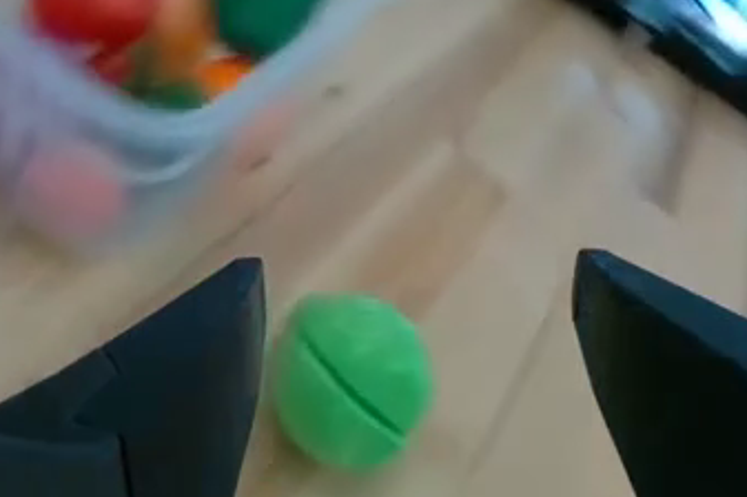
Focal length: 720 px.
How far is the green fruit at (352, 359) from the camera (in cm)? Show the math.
True span ≈ 5.3 cm
Opposite edges: (352, 293), (352, 471)
Span in the image = 471 − 293 = 178 px
Depth = focal length × true span ÷ span in the image = 720 × 5.3 ÷ 178 = 21.4 cm
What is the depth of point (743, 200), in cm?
49.4
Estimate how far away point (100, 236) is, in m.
0.26
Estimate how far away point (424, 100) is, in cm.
41.2
